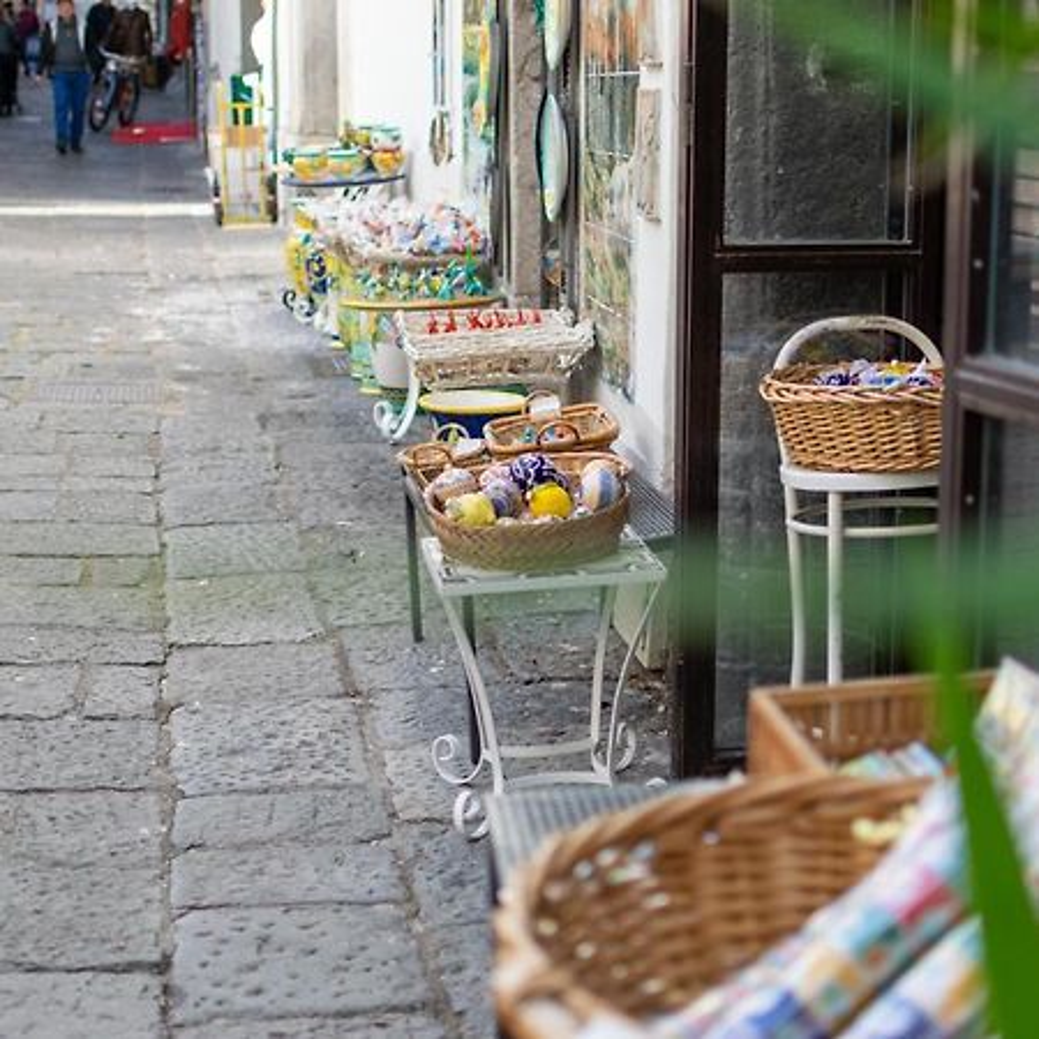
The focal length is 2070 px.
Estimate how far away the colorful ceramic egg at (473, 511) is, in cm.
385.7
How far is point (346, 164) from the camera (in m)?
9.586
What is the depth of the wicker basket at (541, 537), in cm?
377.5
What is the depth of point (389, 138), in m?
10.082
